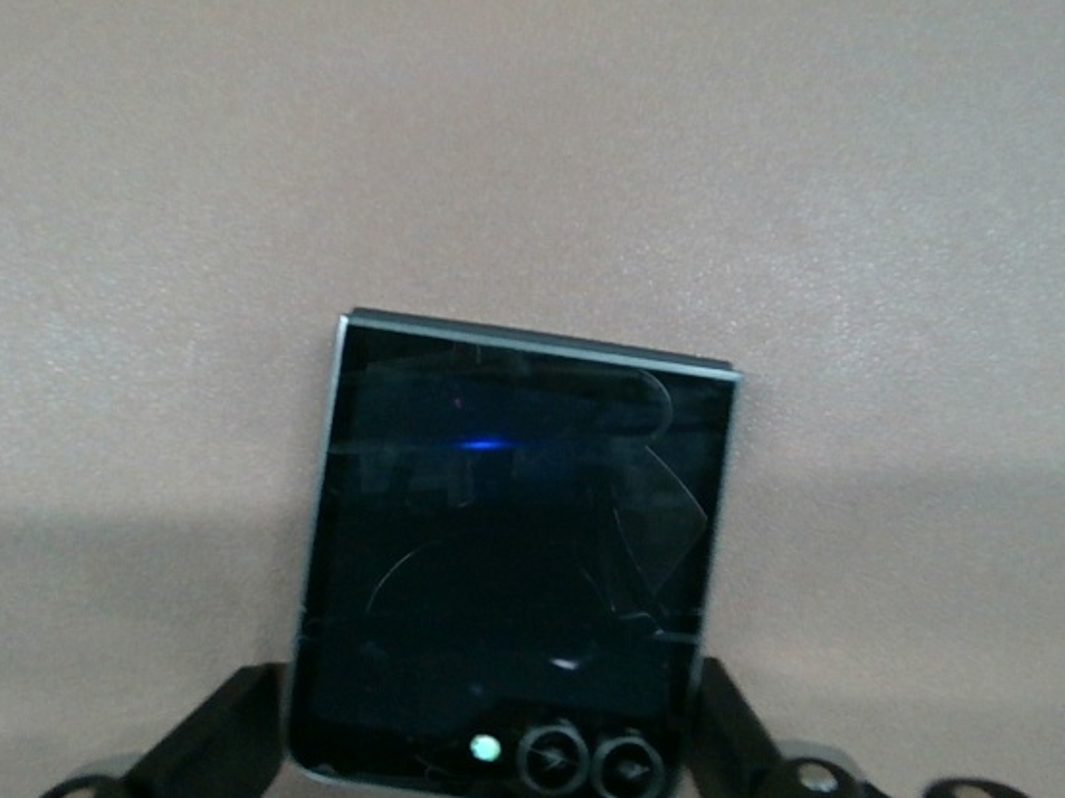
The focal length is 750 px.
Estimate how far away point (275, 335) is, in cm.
14.4
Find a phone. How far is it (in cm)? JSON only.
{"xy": [496, 648], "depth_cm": 12.9}
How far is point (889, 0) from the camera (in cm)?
14.9
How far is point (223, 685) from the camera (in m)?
0.137
